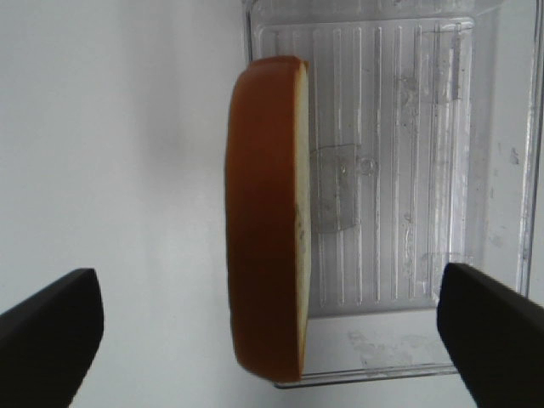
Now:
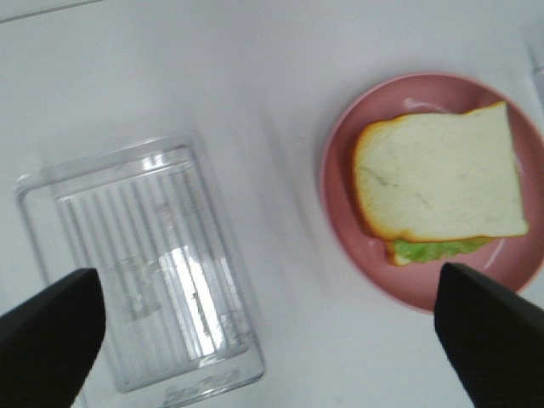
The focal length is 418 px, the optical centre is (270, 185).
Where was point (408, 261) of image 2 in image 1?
out of view
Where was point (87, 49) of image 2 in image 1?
out of view
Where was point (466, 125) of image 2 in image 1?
out of view
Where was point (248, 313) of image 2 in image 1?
[469, 259]
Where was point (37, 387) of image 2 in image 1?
on the gripper
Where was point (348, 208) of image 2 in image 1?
out of view
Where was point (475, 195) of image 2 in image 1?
out of view
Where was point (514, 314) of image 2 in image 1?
on the gripper
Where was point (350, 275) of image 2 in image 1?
out of view
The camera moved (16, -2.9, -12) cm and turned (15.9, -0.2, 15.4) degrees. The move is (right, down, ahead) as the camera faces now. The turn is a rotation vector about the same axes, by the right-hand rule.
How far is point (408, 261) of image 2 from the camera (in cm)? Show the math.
Match in image 1: out of view, so can't triangulate
Depth: about 35.3 cm
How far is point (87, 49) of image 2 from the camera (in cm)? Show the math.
Match in image 1: out of view, so can't triangulate
Depth: about 36.9 cm
